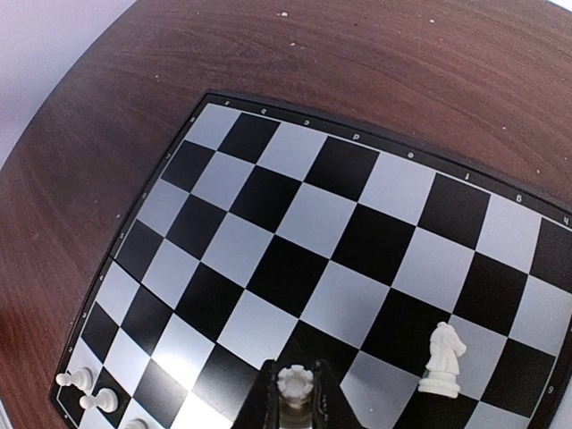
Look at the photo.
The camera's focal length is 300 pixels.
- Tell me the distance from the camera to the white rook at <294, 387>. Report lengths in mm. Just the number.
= 78
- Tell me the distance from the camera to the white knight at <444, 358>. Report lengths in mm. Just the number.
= 111
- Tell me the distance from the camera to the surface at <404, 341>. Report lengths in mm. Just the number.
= 119
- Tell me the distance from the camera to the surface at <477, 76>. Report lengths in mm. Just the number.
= 174
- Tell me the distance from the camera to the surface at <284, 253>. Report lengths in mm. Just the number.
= 149
